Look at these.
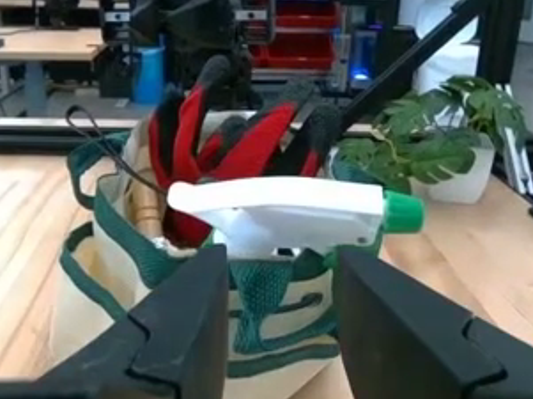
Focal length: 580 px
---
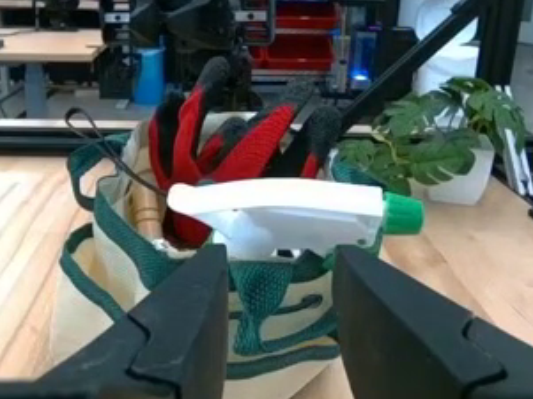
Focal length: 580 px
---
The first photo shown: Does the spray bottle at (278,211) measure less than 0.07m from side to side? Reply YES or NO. YES
